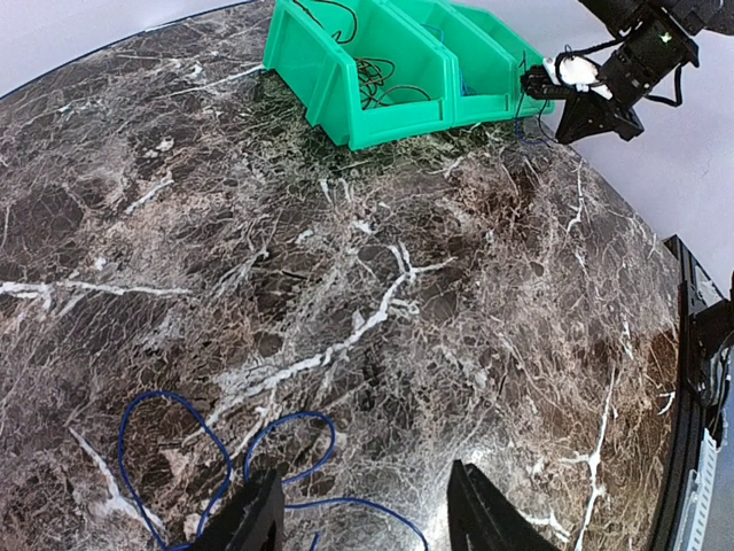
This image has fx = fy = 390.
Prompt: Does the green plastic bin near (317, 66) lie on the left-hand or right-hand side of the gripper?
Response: Left

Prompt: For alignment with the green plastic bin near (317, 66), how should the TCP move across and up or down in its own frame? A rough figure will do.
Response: Left by 4cm, then up by 13cm

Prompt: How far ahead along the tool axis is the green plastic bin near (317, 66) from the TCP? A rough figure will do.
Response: 27cm

